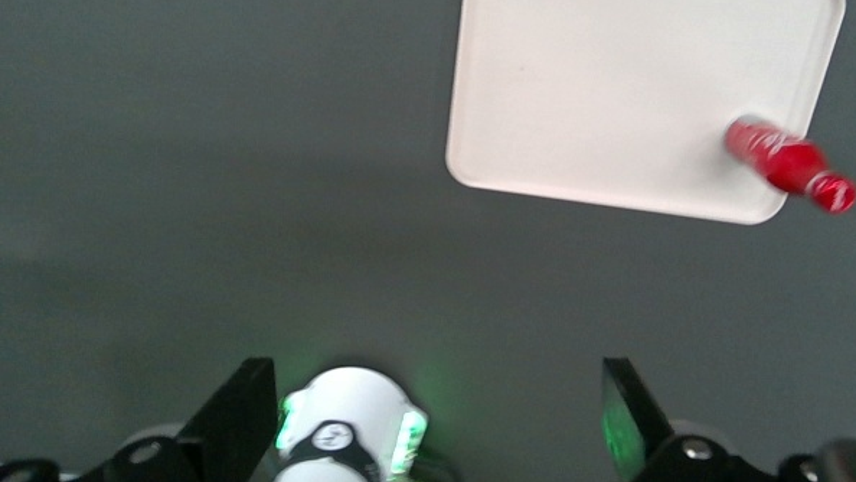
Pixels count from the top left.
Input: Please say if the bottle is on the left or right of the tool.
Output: right
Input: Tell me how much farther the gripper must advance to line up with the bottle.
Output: approx. 317 mm
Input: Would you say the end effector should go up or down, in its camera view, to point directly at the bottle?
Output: up
